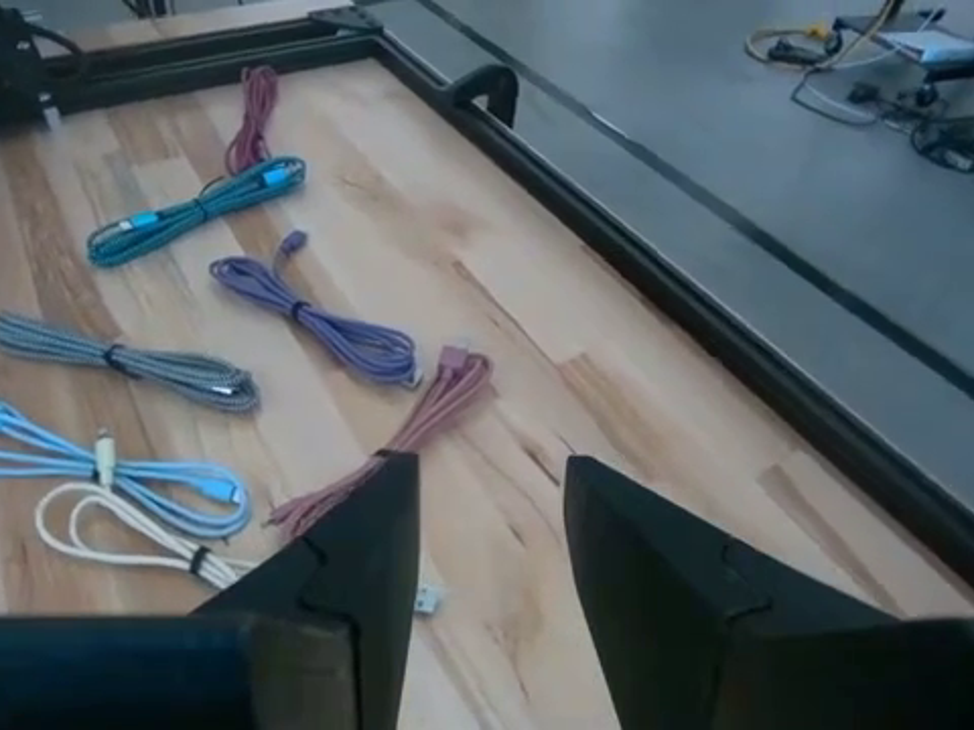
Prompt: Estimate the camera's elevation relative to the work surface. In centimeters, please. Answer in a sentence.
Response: It's 30 centimetres up.

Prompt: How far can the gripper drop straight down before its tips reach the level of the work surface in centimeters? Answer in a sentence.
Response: The drop is 21 centimetres.

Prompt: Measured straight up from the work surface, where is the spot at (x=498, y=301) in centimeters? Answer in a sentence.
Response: Its height is 0 centimetres.

